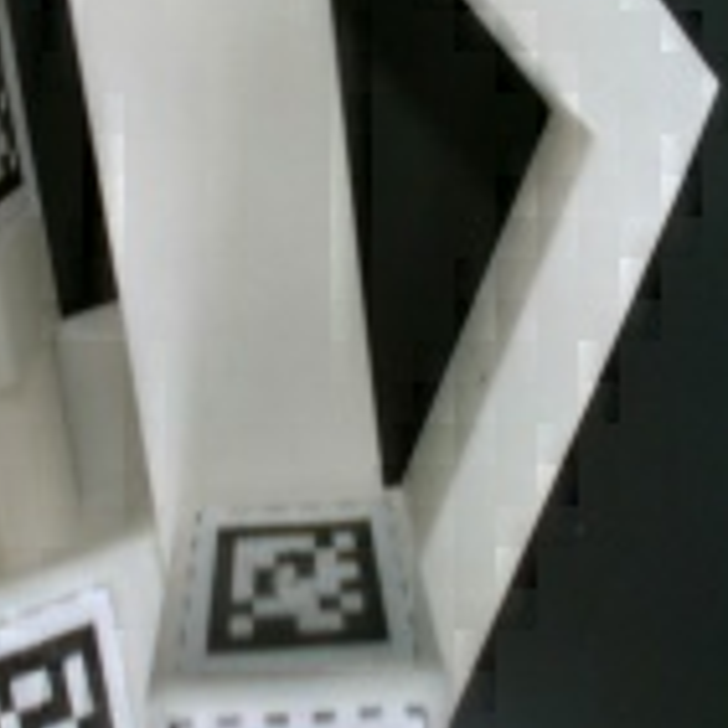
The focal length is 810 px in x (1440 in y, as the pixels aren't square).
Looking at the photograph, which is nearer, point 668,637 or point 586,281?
point 586,281

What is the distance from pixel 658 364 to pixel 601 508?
0.026m

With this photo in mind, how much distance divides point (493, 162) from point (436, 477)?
48 millimetres

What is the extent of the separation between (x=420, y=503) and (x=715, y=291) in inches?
3.38

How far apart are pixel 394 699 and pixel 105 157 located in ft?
0.175

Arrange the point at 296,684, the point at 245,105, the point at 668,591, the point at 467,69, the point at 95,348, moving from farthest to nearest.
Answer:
the point at 668,591, the point at 467,69, the point at 95,348, the point at 245,105, the point at 296,684

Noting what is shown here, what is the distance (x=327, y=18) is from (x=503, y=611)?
0.476ft

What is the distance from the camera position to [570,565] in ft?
0.739

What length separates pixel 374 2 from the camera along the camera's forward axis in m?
0.198

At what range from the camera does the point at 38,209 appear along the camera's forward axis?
18.4 cm

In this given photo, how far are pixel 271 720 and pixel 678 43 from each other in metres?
0.137

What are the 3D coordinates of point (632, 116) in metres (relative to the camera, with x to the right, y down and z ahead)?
(0.058, -0.030, 0.179)

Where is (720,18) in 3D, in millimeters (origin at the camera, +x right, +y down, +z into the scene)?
(88, -48, 208)

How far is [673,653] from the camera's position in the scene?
0.232m

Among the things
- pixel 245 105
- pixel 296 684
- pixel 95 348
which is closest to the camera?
pixel 296 684

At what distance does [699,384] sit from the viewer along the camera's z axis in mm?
221

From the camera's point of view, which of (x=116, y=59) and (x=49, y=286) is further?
(x=49, y=286)

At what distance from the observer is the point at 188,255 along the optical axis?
0.342 feet

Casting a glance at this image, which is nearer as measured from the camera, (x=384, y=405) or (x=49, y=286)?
(x=49, y=286)

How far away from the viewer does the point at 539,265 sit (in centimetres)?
18.3

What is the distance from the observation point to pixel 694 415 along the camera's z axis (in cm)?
22.2

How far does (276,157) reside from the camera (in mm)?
103

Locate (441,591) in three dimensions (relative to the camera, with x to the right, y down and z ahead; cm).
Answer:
(1.8, 3.0, 19.0)
